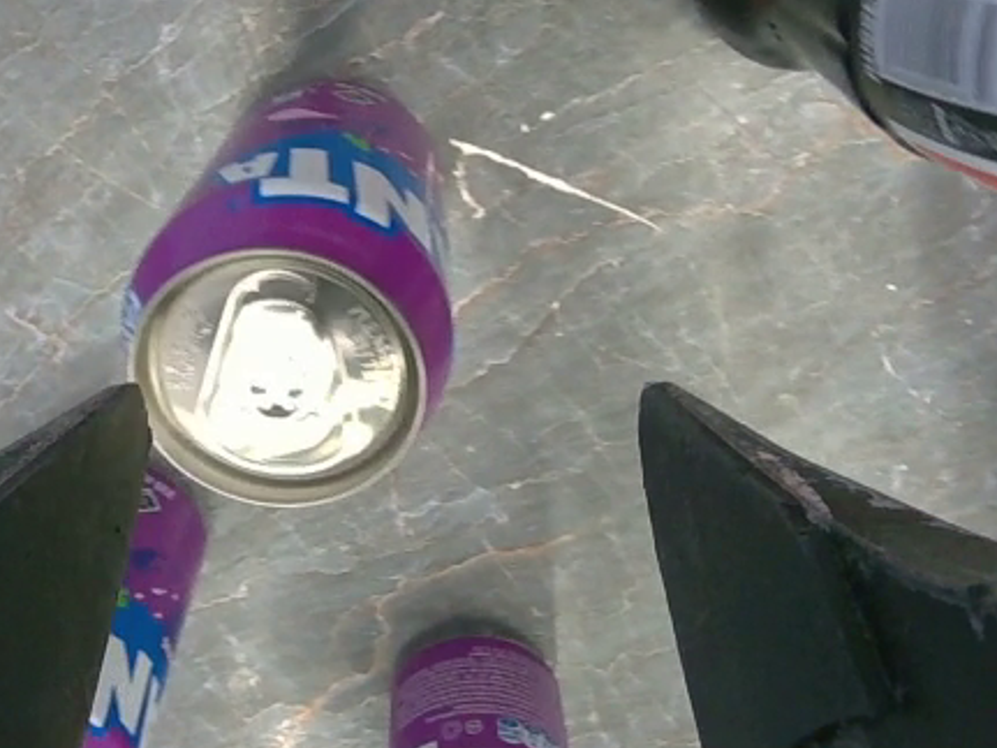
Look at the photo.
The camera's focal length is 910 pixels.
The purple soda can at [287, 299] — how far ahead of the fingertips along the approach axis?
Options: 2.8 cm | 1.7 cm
1.7 cm
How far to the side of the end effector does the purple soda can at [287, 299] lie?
left: 1.7 cm
